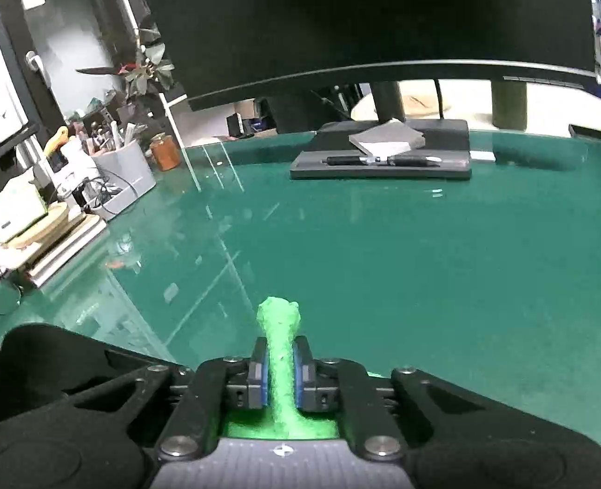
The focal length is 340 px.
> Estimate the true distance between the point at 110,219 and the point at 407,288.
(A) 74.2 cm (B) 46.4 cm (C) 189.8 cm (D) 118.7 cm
B
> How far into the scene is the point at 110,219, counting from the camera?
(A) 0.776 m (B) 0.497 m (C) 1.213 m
B
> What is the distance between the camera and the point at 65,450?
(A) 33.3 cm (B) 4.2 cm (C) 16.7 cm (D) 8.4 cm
B
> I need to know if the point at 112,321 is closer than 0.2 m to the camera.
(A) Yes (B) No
B
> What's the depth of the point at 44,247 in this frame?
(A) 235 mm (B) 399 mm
B
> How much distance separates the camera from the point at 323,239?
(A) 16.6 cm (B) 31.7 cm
B
